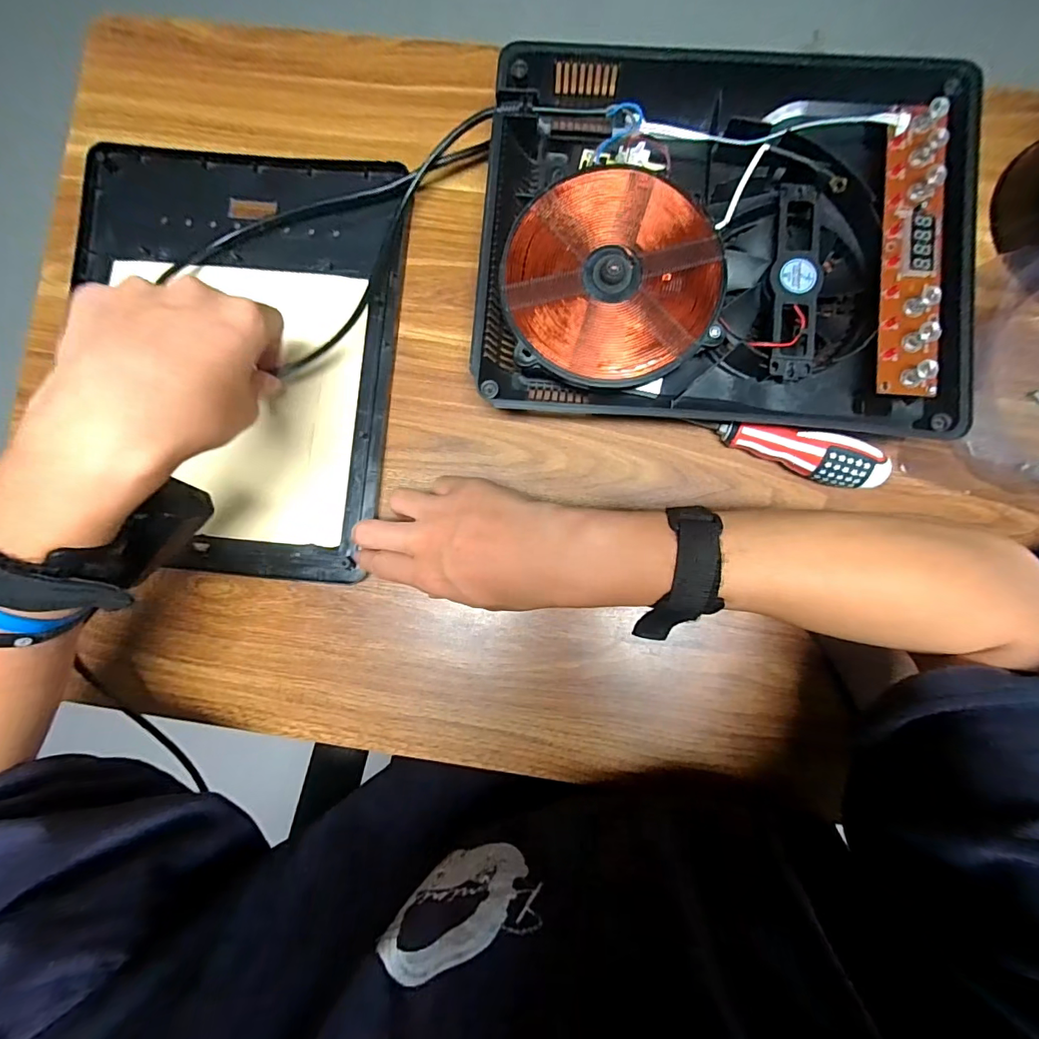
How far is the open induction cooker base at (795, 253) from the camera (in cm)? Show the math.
Endpoints: (479, 249), (975, 249)
True size ≈ 38.0 cm
Apparent size = 975 − 479 = 496 px
Focal length ≈ 460 px
Distance from the camera = focal length × true size / apparent size = 460 × 38.0 / 496 = 35.2 cm
